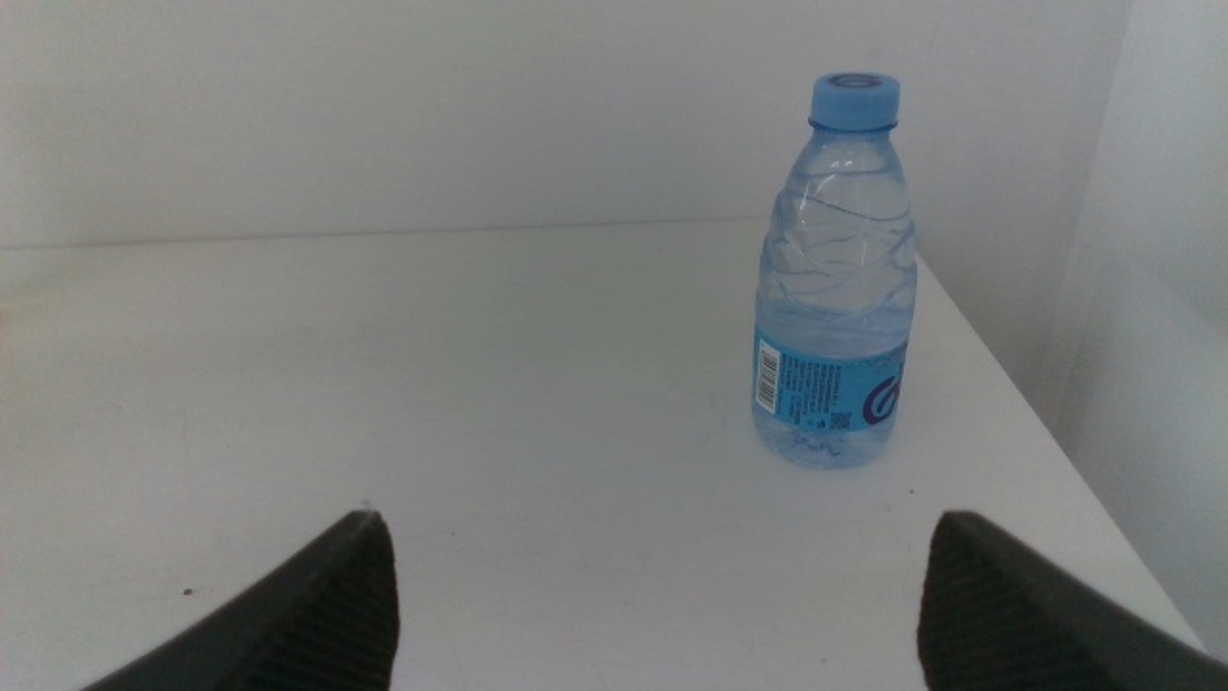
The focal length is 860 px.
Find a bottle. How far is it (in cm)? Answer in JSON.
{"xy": [837, 260], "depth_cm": 34.1}
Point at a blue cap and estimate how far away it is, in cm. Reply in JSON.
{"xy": [854, 104], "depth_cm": 31.1}
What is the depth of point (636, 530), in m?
0.365
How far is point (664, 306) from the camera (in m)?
0.539
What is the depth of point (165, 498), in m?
0.391
